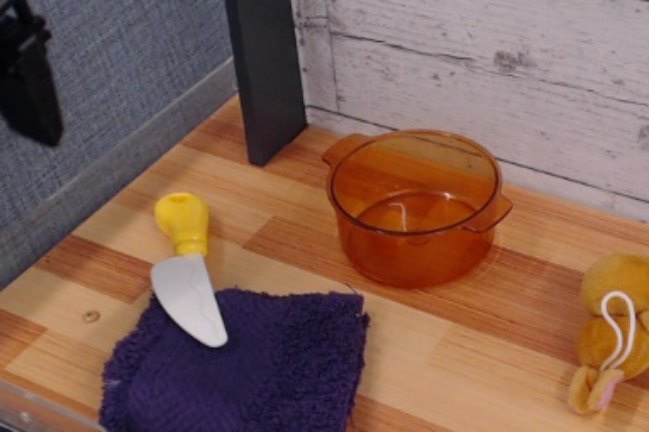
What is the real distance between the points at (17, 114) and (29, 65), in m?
0.035
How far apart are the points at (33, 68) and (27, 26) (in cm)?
1.9
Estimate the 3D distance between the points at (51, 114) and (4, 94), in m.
0.021
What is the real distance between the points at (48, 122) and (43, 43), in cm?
3.2
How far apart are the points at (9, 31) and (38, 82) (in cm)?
2.2
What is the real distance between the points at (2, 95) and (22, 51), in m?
0.035
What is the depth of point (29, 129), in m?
0.446
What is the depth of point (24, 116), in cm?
43.8
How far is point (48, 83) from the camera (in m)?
0.425
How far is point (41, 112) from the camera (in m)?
0.429
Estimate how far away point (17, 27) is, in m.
0.411
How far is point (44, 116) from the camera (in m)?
0.431
